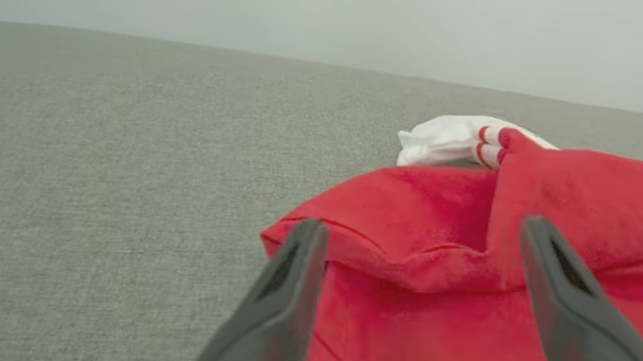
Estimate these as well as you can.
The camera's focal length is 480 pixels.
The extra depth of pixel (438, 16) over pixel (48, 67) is 21.9 cm.
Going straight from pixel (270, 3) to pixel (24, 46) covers 25.7 cm.
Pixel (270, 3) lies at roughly 54.6 cm from the camera.
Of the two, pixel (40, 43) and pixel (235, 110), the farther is pixel (40, 43).
